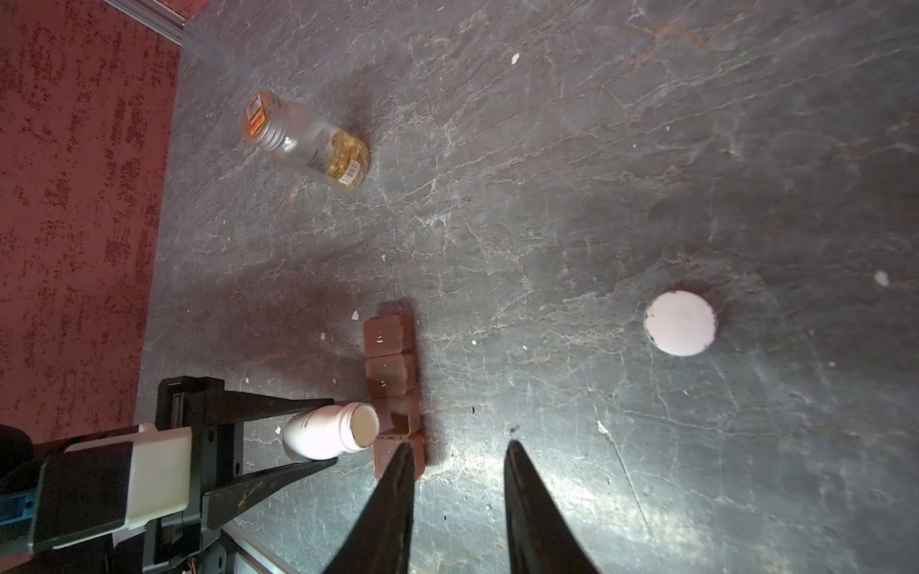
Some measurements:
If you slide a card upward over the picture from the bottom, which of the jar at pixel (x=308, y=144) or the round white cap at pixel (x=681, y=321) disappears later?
The jar.

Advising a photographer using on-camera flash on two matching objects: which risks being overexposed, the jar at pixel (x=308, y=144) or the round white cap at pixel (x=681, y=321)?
The round white cap.

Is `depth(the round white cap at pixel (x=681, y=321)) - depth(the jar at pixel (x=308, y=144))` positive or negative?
Negative.

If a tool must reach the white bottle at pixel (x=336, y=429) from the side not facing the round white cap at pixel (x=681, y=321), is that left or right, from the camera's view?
Left.

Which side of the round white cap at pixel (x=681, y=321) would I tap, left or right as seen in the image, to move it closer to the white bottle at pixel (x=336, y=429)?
Right.

